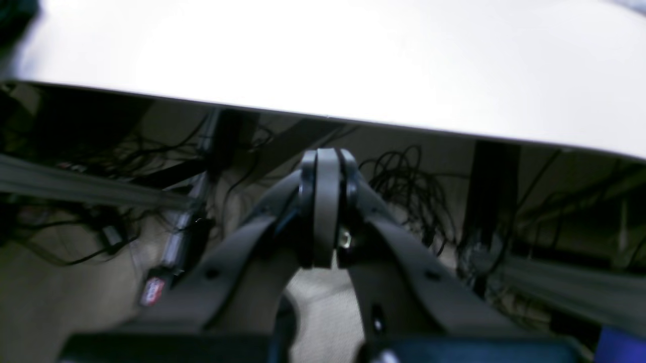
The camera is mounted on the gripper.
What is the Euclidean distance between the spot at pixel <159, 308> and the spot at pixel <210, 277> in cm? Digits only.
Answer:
1.1
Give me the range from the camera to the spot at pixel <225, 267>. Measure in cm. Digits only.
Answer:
6.3
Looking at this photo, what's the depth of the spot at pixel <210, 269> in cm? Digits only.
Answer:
6.3
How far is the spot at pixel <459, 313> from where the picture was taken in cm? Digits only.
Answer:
5.3
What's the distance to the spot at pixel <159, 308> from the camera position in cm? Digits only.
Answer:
5.3
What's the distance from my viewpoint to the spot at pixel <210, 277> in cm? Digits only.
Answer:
6.2
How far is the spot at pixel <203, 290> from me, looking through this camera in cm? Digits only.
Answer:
5.7
